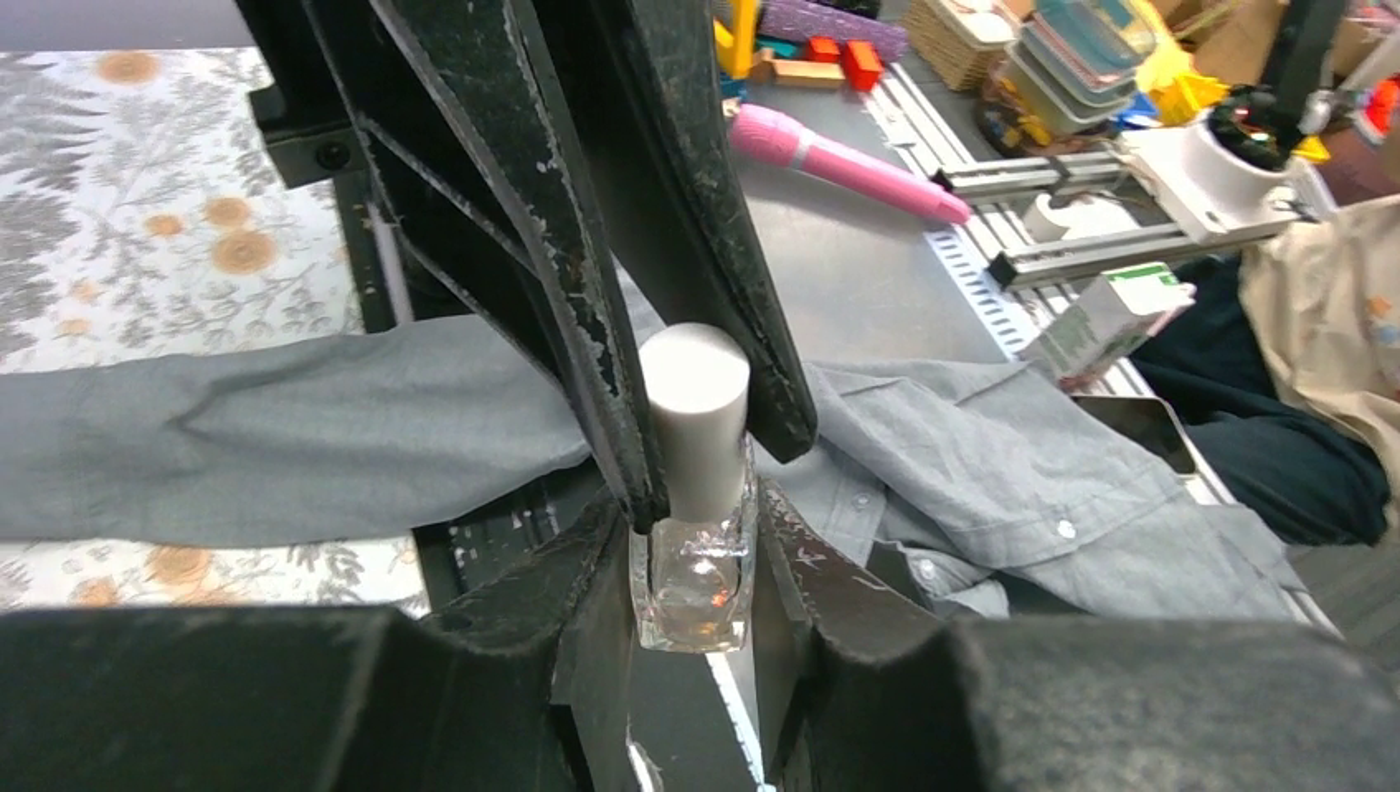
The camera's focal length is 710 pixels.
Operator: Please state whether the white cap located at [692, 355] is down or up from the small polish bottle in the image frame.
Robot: up
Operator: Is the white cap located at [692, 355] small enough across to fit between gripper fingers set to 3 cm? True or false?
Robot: true
